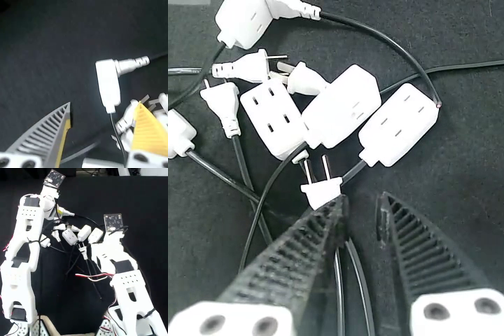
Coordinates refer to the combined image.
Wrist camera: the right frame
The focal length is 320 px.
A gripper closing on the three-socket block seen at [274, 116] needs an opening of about 1.2 inches.
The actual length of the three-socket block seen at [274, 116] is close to 2.0 inches.
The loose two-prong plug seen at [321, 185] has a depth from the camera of 7.6 inches.
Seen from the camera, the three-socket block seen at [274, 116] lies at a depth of 8.1 inches.
